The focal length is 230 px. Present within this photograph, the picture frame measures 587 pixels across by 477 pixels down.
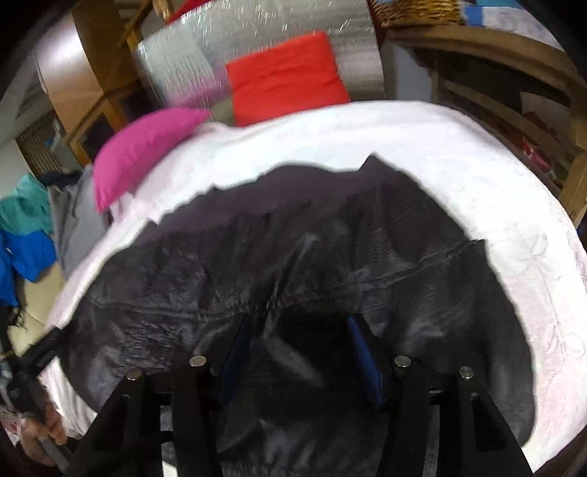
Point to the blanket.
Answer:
(513, 206)

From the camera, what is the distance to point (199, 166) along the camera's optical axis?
20.03 inches

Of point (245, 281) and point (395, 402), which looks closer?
point (395, 402)

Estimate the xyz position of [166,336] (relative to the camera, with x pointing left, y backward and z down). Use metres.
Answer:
(0.091, -0.132, 0.055)

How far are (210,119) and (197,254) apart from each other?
97.7 cm

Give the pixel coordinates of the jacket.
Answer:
(330, 249)

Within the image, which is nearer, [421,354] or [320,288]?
[421,354]

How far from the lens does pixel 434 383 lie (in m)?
0.063

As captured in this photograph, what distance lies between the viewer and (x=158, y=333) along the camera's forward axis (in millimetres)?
134

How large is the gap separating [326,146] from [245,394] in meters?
0.388

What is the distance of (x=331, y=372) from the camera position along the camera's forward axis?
0.101 m

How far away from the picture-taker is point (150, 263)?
0.185 m

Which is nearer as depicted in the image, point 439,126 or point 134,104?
point 439,126

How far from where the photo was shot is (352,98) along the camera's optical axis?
0.730m

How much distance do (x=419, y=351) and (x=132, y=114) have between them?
46.89 inches

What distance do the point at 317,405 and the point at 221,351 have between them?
0.053m

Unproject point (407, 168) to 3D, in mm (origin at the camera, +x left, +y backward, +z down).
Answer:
(-156, -274, -126)

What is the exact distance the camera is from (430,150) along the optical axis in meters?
0.291

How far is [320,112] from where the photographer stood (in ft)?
1.678
